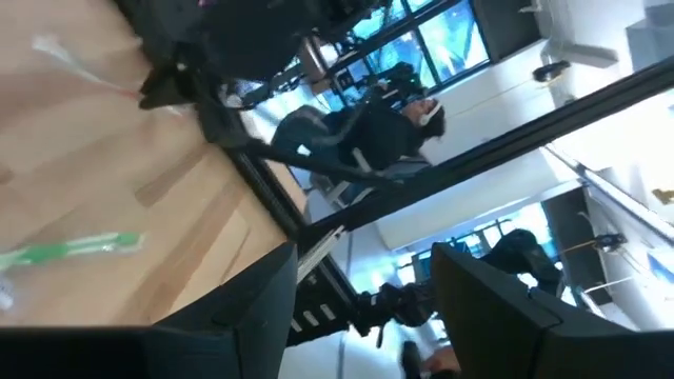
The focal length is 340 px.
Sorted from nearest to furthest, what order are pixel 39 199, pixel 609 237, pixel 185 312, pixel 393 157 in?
pixel 185 312
pixel 39 199
pixel 393 157
pixel 609 237

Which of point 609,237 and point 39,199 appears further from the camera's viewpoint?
point 609,237

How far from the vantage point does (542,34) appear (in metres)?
4.08

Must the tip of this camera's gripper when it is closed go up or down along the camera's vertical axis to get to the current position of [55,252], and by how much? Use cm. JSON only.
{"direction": "down", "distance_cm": 3.0}

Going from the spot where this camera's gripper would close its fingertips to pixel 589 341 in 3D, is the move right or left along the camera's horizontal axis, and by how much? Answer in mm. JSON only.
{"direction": "right", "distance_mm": 26}

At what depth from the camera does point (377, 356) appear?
3132 millimetres

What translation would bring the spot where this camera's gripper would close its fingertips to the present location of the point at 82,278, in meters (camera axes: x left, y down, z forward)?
(0.229, 0.054, 0.178)

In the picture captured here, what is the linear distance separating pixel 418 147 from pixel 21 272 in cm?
213.9

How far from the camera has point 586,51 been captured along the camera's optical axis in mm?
3611

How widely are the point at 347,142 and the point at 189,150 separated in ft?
5.62

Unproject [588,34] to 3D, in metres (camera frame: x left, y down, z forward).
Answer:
(-2.561, -1.633, 3.469)

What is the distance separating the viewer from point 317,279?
0.69 metres

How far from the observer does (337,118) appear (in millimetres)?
2228

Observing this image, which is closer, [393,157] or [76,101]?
[76,101]

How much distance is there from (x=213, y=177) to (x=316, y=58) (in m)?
1.41

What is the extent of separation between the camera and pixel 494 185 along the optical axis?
4.37 meters

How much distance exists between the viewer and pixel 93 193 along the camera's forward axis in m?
0.33

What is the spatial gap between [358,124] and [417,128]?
38.0 centimetres

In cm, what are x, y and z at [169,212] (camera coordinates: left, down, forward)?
(20.5, 2.3, 41.0)

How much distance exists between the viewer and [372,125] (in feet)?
6.94

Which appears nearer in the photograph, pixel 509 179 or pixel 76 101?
pixel 76 101

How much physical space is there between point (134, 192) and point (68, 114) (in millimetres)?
98

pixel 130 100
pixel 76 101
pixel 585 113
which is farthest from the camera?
pixel 585 113

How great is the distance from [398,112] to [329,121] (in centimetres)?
45.8

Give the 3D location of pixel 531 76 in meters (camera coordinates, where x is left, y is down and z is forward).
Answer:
(-2.321, -1.409, 4.087)

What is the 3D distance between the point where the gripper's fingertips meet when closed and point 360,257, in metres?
3.63

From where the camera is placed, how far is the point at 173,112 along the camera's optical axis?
0.50m
